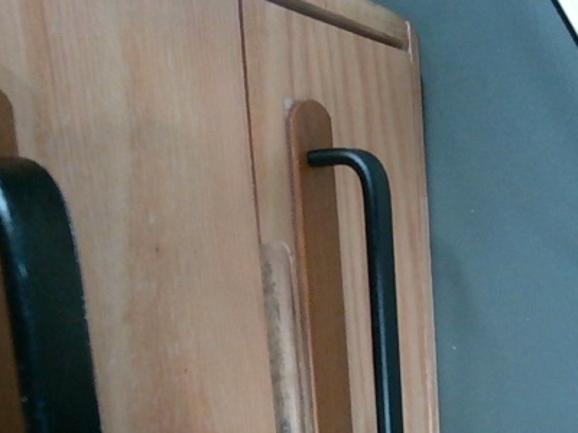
Of the surface at (x=532, y=90) and the surface at (x=80, y=33), the camera is farther from the surface at (x=532, y=90).
The distance between the lens and the surface at (x=71, y=113) is 5.9 inches.
The camera is separated from the surface at (x=75, y=264) by 4.4 inches.
The distance from the surface at (x=444, y=399) to the surface at (x=505, y=256) is 4.1 inches.
The scene depth at the surface at (x=505, y=256) is 12.8 inches.
From the lens, the surface at (x=444, y=399) is about 14.0 inches away.
The photo places the surface at (x=137, y=97) at a depth of 6.6 inches.
